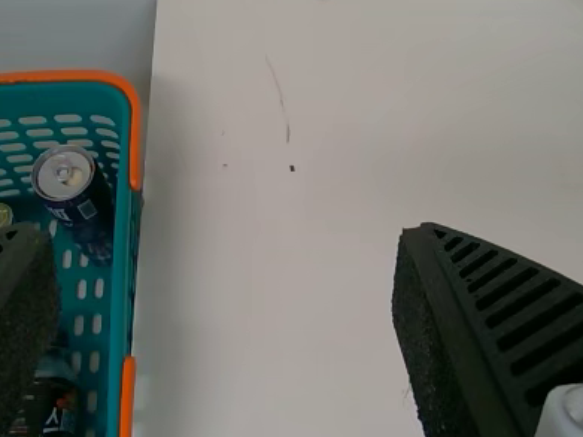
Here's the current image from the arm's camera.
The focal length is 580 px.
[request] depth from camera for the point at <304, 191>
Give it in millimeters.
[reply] 493
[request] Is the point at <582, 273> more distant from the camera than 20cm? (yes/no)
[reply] Yes.
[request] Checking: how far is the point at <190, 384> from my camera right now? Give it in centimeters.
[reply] 42.9
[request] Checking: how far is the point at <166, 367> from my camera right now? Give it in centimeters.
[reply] 43.3
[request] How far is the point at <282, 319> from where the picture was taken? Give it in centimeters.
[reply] 44.8
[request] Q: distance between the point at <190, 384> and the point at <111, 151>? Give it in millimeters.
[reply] 247
